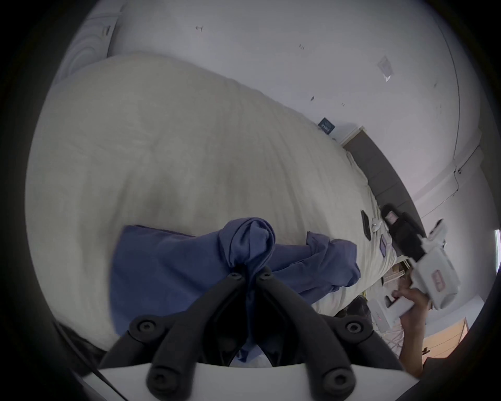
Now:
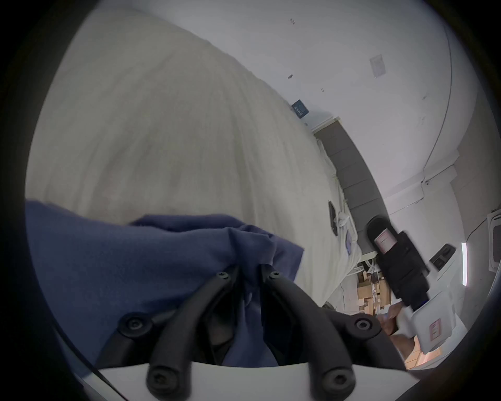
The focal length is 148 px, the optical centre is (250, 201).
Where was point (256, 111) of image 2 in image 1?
[293, 148]
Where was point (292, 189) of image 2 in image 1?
[328, 207]
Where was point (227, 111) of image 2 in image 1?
[277, 157]
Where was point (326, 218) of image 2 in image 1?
[359, 225]
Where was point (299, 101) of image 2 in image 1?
[324, 119]
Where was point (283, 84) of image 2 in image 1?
[307, 106]
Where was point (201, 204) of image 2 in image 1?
[278, 224]
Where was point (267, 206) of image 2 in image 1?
[312, 221]
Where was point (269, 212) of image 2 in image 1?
[313, 225]
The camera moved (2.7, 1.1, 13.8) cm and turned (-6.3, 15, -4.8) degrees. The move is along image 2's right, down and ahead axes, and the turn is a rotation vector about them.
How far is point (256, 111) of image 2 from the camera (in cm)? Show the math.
In image 1: (293, 148)
Lens distortion: too large to triangulate
Depth ≈ 36.2 cm
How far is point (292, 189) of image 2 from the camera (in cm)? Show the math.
In image 1: (328, 207)
Lens distortion: too large to triangulate
Depth ≈ 34.1 cm
